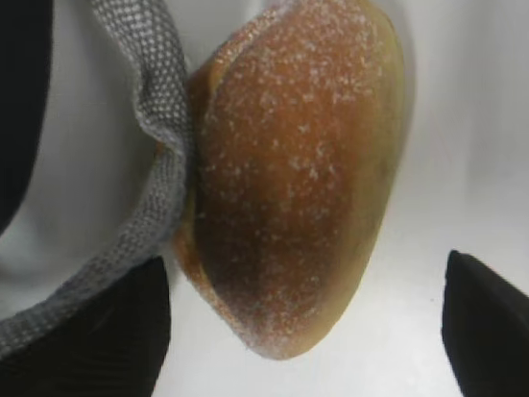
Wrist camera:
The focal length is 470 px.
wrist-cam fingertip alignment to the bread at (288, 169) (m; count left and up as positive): [0.004, 0.027]
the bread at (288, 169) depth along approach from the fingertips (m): 0.015
